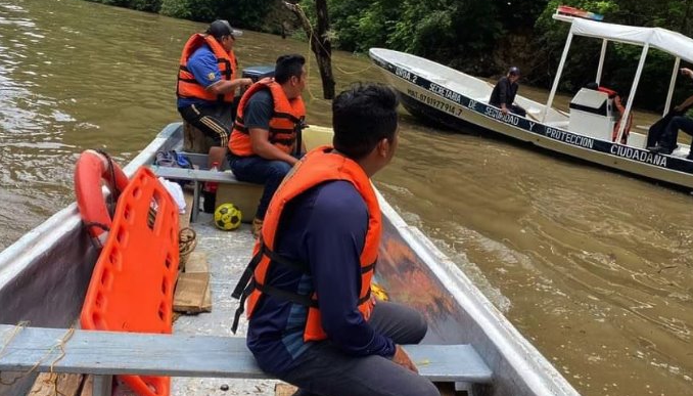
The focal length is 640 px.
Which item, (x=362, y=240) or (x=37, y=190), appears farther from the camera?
(x=37, y=190)

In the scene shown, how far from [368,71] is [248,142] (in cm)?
1638

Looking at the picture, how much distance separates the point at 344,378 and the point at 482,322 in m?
0.80

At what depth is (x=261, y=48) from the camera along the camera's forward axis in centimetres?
2343

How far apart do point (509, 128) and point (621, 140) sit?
1.87 metres

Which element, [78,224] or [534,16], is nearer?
[78,224]

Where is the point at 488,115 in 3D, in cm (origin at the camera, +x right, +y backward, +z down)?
(252, -1128, -147)

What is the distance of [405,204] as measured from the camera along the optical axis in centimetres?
766

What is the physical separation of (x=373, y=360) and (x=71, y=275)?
1.83 m

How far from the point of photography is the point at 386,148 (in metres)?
2.03

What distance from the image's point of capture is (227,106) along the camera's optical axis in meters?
5.80

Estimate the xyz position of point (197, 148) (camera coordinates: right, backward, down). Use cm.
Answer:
(-138, -602, -46)

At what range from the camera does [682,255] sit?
22.3 feet

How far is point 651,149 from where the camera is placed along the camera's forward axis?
9558 mm

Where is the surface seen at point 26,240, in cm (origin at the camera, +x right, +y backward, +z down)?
(-135, -278, 18)

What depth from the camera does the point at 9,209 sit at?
6.34 m

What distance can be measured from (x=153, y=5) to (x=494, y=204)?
32.4 metres

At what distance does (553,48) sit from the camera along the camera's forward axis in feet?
68.3

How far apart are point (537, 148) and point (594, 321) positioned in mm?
6470

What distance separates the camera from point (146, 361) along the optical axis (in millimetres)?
2092

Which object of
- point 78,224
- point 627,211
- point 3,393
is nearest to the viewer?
point 3,393

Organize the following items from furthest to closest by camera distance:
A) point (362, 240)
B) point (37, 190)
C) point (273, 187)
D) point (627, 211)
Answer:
point (627, 211) > point (37, 190) > point (273, 187) > point (362, 240)

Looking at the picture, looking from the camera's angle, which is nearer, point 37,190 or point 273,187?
point 273,187
